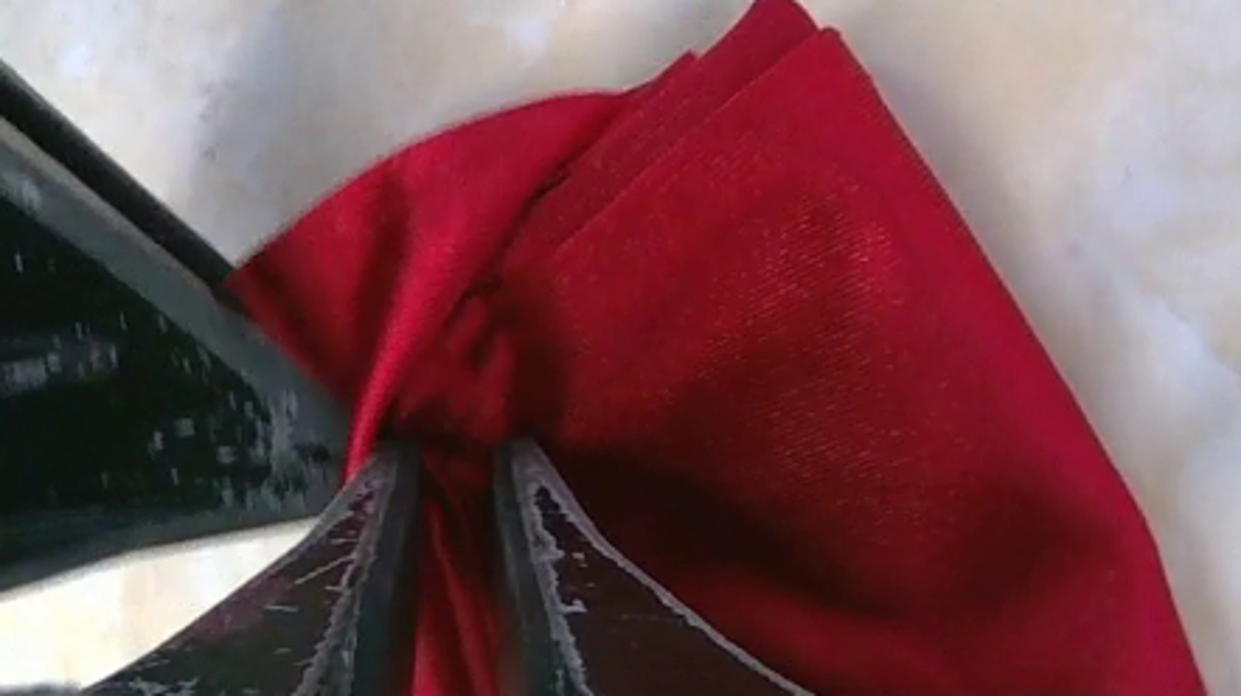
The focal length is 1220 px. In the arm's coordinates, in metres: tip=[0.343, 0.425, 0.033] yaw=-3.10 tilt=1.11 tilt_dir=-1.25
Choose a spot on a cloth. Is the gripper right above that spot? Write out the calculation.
Cloth: at (658, 276)
Spot straight below the gripper: (457, 464)
Error right in the picture: about 0.028 m
Error up in the picture: about 0.020 m
Picture right, in the arm's axes = (cos(yaw), sin(yaw)) = (cos(-3.10), sin(-3.10)) = (-0.999, -0.042)
Picture up, in the arm's axes = (-sin(yaw), cos(yaw)) = (0.042, -0.999)
Move = error right * picture right + error up * picture up = 0.028 * (-0.999, -0.042) + 0.020 * (0.042, -0.999) = (-0.027, -0.021) m
Goal = tip + move = (0.343, 0.425) + (-0.027, -0.021) = (0.316, 0.404) m
Length of the move = sqrt((-0.027)^2 + (-0.021)^2) = 0.034 m
Lined up (within 0.02 m)? 0.034 >= 0.02, so no
